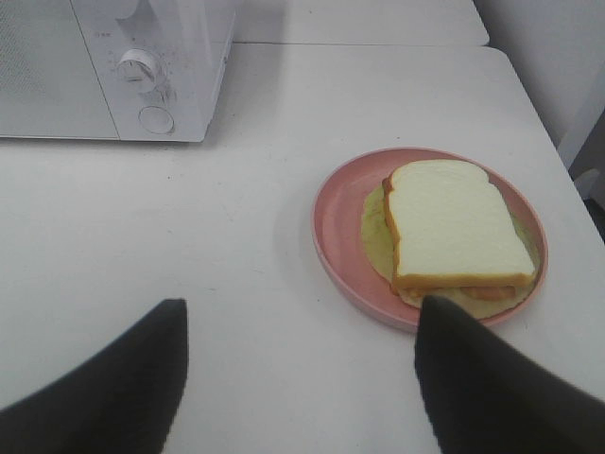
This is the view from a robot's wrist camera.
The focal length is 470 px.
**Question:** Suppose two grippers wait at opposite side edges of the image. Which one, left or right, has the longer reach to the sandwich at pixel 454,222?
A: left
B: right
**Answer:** A: left

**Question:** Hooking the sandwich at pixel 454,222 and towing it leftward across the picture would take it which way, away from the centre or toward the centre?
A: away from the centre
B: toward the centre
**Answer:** B: toward the centre

